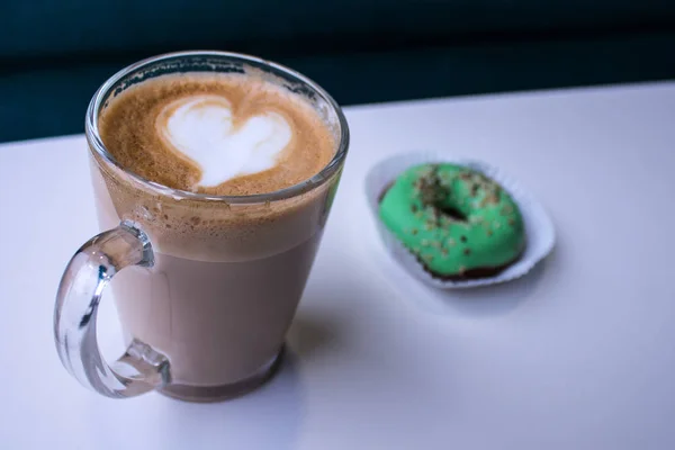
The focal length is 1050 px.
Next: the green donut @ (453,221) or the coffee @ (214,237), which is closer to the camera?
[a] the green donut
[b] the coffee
b
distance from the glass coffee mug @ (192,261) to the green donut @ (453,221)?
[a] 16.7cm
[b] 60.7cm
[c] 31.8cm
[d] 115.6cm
a
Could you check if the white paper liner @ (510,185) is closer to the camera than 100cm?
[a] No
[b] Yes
b
